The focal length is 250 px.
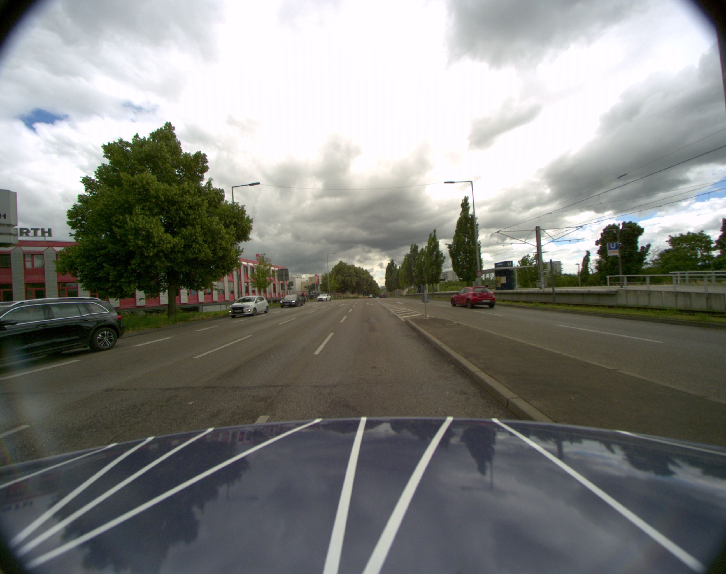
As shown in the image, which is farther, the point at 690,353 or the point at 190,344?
the point at 190,344

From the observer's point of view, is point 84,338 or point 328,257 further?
point 328,257

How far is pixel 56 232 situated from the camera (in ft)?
87.5

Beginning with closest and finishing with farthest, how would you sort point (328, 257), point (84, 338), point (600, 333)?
point (84, 338), point (600, 333), point (328, 257)

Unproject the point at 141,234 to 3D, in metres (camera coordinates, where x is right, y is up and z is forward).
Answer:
(-10.30, 2.55, 11.78)

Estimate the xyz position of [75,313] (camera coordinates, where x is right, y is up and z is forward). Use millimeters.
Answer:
(-9315, -767, 8216)

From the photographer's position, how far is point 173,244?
12.2 meters

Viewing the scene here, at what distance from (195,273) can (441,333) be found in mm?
16097

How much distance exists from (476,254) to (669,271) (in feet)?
69.3

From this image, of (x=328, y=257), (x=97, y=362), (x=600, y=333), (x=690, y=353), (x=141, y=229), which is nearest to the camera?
(x=690, y=353)

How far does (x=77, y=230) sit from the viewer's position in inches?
588

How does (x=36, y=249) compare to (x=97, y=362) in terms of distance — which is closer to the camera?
(x=97, y=362)

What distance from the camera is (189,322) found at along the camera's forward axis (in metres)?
15.1

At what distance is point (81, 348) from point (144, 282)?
28.3ft

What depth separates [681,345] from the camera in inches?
248

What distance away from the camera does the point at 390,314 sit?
52.2ft

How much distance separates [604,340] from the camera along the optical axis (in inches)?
279

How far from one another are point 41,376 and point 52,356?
1.19 m

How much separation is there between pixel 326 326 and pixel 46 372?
810cm

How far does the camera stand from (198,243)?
1417 cm

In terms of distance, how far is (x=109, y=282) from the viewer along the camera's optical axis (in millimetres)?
13529

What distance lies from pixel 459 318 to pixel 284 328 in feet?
27.6

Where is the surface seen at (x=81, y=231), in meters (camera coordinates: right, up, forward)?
(-16.75, 3.42, 15.07)
